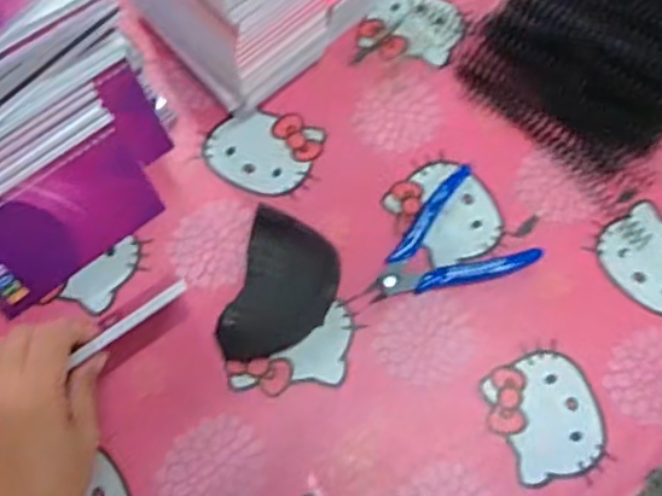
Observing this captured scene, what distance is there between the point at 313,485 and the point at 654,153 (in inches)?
13.56

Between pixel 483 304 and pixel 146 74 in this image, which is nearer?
pixel 483 304

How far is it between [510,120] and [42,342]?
367 mm

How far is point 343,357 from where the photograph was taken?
0.480m

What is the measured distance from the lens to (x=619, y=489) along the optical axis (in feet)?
1.512

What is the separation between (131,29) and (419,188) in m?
0.264

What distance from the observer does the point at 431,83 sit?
560mm

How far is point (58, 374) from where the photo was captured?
373 mm

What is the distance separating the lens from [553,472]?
0.459 meters

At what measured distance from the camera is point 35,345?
0.370m

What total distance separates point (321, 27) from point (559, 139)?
7.72 inches

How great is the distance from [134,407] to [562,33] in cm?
41.0

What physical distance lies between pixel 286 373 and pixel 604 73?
31.9 cm

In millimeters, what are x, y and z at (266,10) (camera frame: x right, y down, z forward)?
(-41, -150, 448)

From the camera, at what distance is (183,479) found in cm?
44.6

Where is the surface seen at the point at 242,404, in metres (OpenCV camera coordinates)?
(-0.058, 0.102, 0.467)

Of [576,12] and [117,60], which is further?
[576,12]

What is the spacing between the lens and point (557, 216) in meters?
0.525

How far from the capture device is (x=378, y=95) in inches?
21.93

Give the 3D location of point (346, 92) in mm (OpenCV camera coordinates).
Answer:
(12, -121, 557)

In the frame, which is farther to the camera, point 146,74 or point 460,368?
point 146,74
